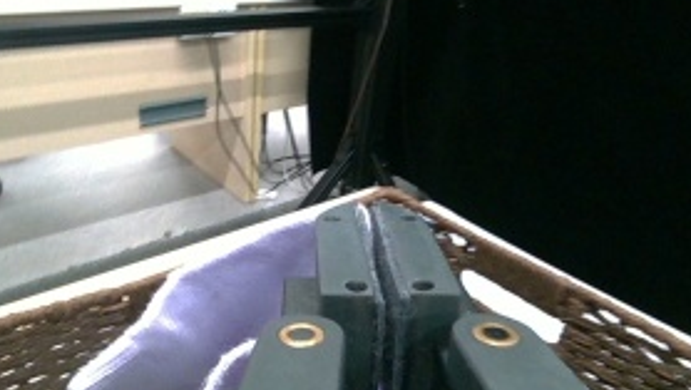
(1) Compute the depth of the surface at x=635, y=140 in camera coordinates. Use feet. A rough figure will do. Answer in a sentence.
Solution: Its depth is about 4 feet.
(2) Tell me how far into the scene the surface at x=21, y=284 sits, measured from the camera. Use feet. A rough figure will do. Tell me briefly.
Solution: Roughly 5 feet from the viewpoint.
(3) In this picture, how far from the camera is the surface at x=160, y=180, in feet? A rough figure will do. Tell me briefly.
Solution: 7 feet, roughly.
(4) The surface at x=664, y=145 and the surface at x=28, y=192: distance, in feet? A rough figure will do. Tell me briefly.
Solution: Estimated: 6 feet.
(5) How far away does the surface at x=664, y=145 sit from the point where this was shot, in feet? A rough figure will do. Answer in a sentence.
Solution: That's 4 feet.
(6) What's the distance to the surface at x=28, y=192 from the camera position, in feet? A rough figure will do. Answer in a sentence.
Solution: It's roughly 6 feet from the lens.
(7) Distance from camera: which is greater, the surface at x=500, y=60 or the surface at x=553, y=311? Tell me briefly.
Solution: The surface at x=500, y=60, by depth.
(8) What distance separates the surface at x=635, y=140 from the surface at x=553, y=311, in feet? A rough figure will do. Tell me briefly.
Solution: approx 3 feet
